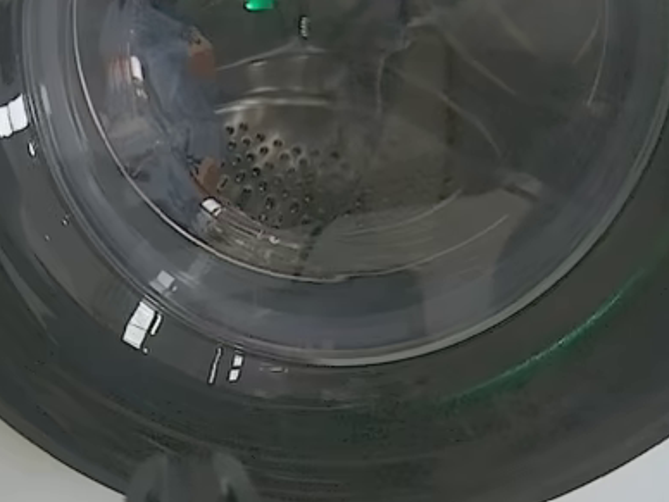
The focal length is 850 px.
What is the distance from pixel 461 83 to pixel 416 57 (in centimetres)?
2.4

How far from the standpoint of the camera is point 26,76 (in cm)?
37.0

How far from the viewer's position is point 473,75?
39.9 centimetres

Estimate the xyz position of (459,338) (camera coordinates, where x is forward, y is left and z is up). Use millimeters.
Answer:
(412, -59, -44)

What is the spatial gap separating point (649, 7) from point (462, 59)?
7.6cm

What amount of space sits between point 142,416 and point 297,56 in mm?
189

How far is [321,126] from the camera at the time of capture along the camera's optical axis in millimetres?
413

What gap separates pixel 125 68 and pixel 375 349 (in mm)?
182

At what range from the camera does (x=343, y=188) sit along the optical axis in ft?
1.384

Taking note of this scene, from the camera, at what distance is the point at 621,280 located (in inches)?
15.43

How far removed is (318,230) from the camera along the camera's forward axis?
427mm

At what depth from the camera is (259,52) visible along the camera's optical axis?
40.1cm

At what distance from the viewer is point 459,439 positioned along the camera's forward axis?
408mm

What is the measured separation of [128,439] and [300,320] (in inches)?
4.17

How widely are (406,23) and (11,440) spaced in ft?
1.007

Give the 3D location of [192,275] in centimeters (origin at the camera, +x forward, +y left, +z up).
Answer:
(42.7, 7.3, -1.3)

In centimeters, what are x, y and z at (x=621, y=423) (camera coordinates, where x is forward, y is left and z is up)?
(40.2, -13.1, -8.1)

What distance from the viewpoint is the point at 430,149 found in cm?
41.2
